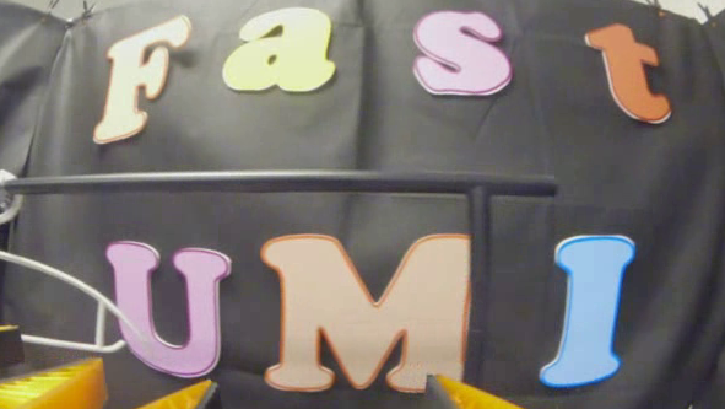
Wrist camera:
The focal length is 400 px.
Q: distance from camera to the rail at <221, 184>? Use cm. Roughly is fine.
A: It's about 29 centimetres away.
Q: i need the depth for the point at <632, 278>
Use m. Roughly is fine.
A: Its depth is about 0.59 metres.
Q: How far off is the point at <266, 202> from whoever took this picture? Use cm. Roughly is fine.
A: Close to 68 centimetres.
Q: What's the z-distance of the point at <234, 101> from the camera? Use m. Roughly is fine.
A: The camera is 0.75 metres from the point at <234, 101>.
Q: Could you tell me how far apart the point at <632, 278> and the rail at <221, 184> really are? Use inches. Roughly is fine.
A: I get 28 inches.
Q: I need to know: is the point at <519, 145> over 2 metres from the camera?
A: no
